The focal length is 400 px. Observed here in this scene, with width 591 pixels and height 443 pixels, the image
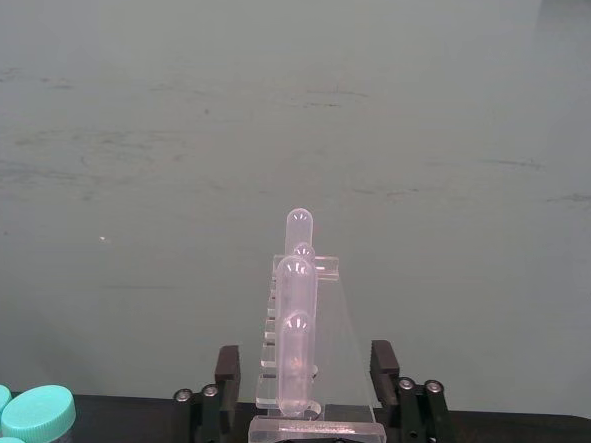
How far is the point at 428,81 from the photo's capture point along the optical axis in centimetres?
53.7

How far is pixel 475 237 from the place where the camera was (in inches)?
23.81

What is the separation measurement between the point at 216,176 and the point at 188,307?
0.765 ft

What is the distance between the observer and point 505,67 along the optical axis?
53.4 centimetres

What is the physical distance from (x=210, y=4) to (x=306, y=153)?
0.23 metres

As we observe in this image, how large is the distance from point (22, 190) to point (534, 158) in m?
0.76

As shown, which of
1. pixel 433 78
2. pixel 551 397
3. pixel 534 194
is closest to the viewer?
pixel 433 78

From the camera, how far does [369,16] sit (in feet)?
1.68

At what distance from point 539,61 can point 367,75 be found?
0.765 feet

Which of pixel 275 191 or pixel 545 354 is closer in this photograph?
pixel 275 191

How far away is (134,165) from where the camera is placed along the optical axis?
0.58 meters

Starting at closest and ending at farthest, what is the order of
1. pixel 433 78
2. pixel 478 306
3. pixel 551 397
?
1. pixel 433 78
2. pixel 478 306
3. pixel 551 397

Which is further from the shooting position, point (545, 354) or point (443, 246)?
point (545, 354)

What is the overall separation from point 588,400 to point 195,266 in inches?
29.50

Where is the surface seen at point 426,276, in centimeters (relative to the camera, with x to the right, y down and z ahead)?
(20.9, 8.8, 63.0)

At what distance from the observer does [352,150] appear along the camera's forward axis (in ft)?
1.84

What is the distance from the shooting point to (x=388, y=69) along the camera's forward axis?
0.53 m

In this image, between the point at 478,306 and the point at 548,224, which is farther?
the point at 478,306

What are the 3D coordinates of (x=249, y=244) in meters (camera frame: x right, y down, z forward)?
(-0.072, 0.036, 0.616)

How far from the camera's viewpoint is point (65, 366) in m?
0.69

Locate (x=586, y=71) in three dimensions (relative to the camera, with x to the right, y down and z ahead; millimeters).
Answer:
(396, -204, 538)

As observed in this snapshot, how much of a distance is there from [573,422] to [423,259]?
284 mm

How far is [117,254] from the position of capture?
2.046 ft
